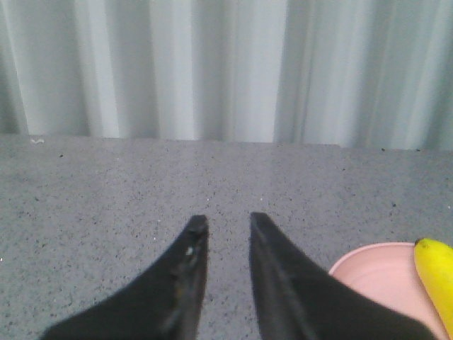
Q1. Placing a thin print of this photo face up on a lightbox and looking down, which side would the pink plate located at (379, 270) appear on: left or right?
A1. right

Q2. Turned upside down, would this picture show the banana located at (433, 255) on the gripper's right?
A2. no

